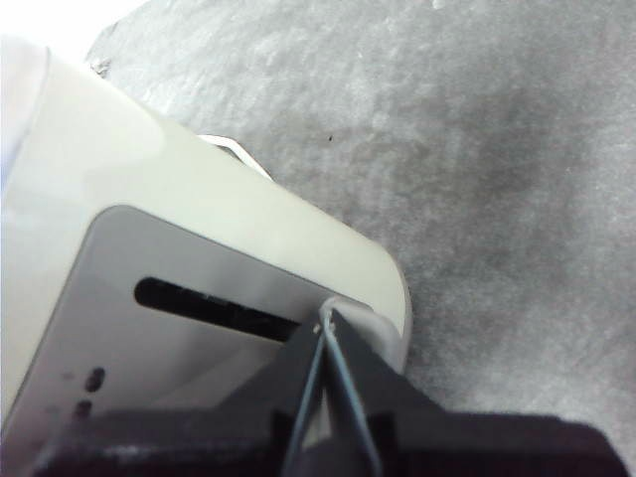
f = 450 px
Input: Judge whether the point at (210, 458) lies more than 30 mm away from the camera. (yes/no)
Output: yes
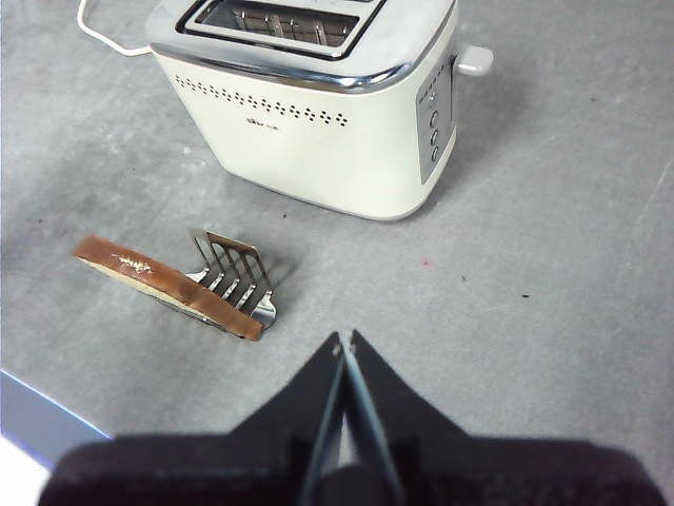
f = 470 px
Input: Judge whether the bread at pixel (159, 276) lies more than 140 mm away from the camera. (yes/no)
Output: yes
